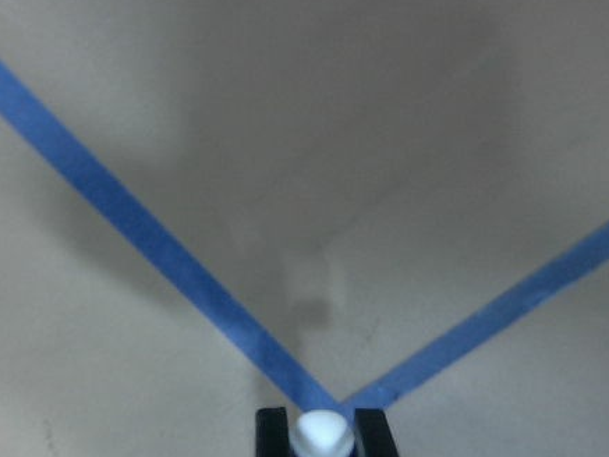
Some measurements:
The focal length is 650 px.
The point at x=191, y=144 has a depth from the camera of 161 millimetres.
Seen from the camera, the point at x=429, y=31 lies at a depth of 155 millimetres.
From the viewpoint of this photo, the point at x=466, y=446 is 202 millimetres away.
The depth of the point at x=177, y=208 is 167 millimetres.
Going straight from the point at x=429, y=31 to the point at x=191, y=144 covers 64 millimetres.
